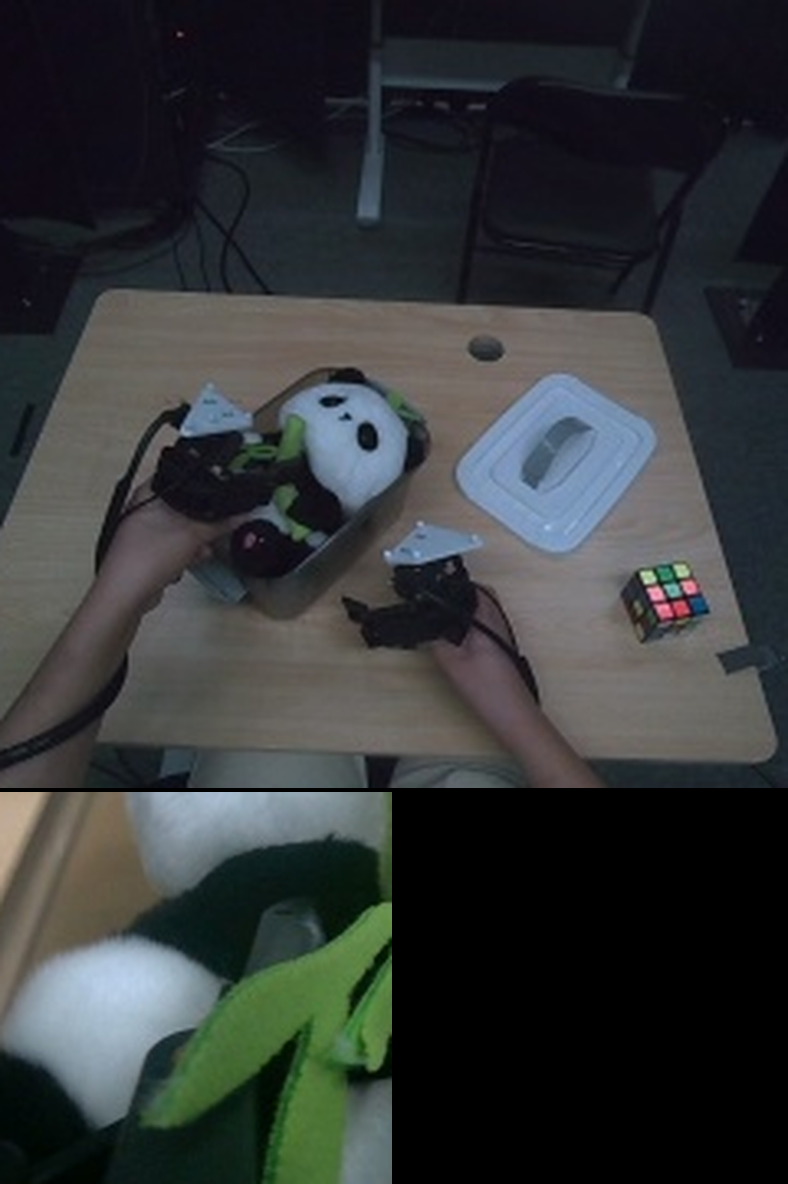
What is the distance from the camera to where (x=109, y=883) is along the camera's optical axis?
1.015 feet

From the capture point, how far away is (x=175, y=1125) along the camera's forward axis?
0.062 m

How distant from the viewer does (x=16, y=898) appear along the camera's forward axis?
12.22 inches

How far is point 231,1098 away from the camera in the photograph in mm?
65

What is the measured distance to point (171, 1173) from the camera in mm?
56

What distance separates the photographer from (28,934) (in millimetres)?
300

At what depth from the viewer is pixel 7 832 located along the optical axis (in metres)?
0.332

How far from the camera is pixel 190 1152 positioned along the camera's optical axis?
5.8 centimetres

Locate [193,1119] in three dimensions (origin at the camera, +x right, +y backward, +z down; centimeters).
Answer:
(0.0, -6.2, 1.2)

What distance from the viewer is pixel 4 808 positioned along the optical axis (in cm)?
34.0
